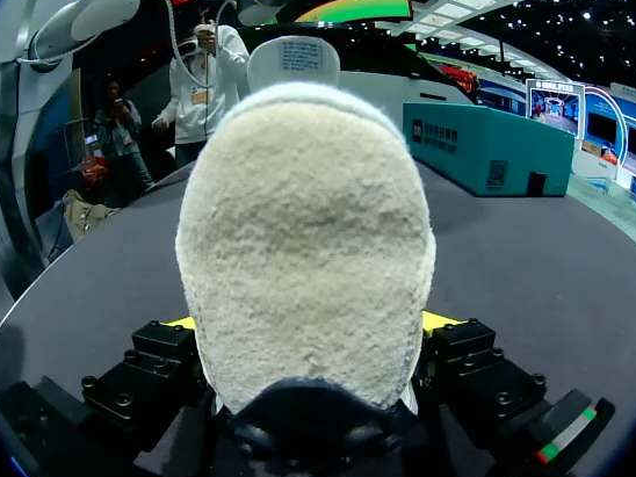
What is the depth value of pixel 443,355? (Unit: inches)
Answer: Approximately 2.6 in.
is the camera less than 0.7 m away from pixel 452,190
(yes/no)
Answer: Yes.
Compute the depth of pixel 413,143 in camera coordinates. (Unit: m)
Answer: Approximately 0.546 m.
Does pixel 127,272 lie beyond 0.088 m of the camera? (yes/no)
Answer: Yes.
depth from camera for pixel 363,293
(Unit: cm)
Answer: Approximately 5.4 cm.
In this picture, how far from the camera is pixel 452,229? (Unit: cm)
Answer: Approximately 24.1 cm.
